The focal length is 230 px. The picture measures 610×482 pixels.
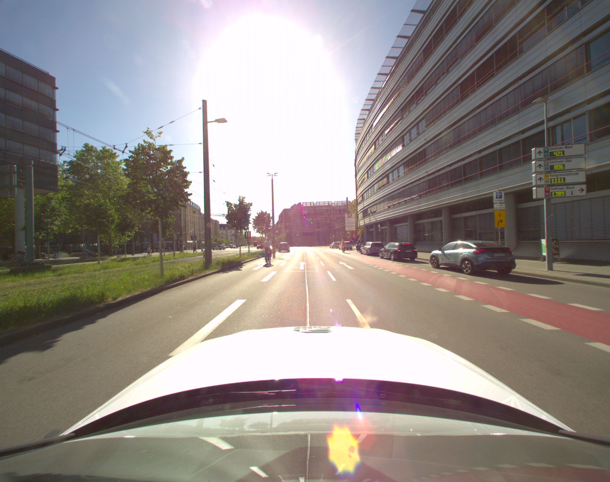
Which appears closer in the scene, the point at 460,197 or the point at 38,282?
the point at 38,282

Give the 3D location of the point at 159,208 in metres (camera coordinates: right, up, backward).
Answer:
(-6.26, 1.29, -9.57)

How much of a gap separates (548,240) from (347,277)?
11.6 m

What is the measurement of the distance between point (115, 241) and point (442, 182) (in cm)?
5745

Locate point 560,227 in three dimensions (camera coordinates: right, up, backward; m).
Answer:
(14.36, 0.66, -13.06)

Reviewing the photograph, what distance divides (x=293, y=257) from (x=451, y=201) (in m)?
15.3

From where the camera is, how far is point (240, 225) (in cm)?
2020

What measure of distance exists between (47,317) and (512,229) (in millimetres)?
21620

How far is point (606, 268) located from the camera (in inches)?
373

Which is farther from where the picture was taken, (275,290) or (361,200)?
(361,200)

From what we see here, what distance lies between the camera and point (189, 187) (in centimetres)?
936

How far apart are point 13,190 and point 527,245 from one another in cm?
3477

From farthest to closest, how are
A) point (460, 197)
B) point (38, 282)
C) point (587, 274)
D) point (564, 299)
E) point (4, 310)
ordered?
point (460, 197)
point (38, 282)
point (587, 274)
point (564, 299)
point (4, 310)

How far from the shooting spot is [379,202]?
114ft

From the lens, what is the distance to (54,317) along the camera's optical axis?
4544 millimetres

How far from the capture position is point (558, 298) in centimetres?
576

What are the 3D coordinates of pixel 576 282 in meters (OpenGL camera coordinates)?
(9.14, -1.45, -7.80)

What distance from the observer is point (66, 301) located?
5.05 m

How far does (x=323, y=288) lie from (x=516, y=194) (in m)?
16.5

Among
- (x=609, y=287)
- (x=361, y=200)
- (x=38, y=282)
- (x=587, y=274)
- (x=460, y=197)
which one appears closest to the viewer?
(x=609, y=287)

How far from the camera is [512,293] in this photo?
6404mm

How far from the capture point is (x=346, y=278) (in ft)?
30.7

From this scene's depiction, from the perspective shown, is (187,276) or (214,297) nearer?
(214,297)
